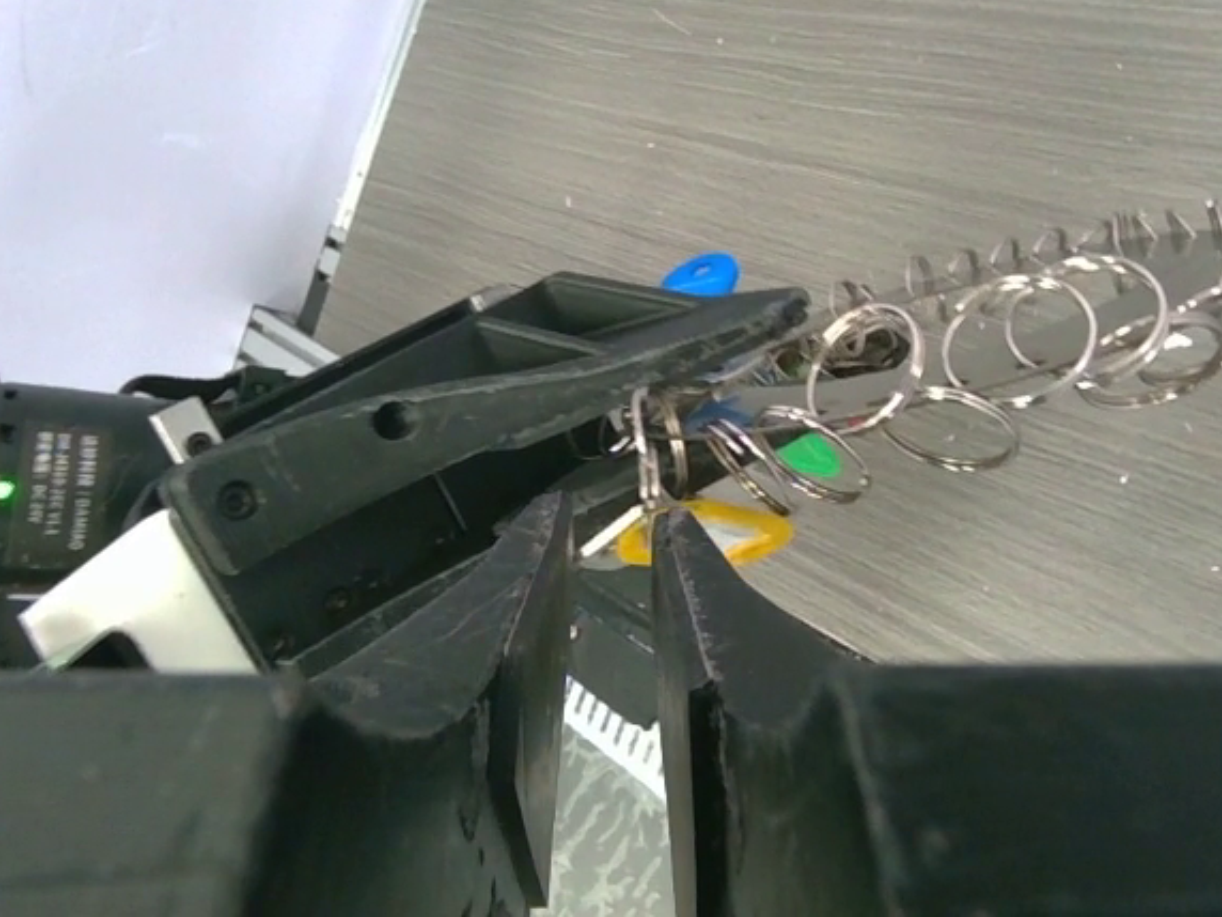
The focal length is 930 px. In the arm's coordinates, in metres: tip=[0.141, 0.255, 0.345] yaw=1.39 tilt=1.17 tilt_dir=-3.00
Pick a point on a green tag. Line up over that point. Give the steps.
Green tag: at (810, 458)
Where the gripper would land: (1065, 567)
Error right in the picture ~ 0.017 m (measured in the arm's xy plane; from this camera angle, the point appears left of the landing spot)
Error up in the picture ~ 0.014 m
Picture right, in the arm's axes = (cos(yaw), sin(yaw)) = (cos(1.39), sin(1.39)) = (0.180, 0.984)
Picture up, in the arm's axes = (-sin(yaw), cos(yaw)) = (-0.984, 0.180)
Move = error right * picture right + error up * picture up = 0.017 * (0.180, 0.984) + 0.014 * (-0.984, 0.180) = (-0.011, 0.019) m
Target = tip + move = (0.141, 0.255) + (-0.011, 0.019) = (0.130, 0.274) m
Length of the move = sqrt((-0.011)**2 + 0.019**2) = 0.022 m
Lined up to begin with (within 0.02 m)? 0.022 >= 0.02, so no
